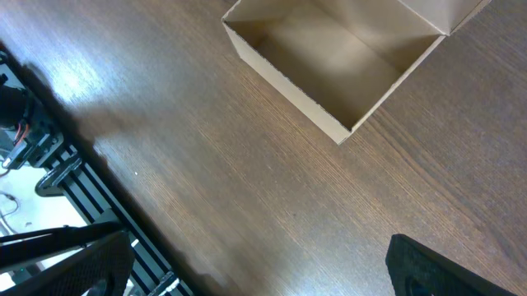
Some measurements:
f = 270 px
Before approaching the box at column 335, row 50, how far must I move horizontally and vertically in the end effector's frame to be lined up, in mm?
right 103 and up 39
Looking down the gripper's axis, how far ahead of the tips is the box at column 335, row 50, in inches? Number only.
13.0
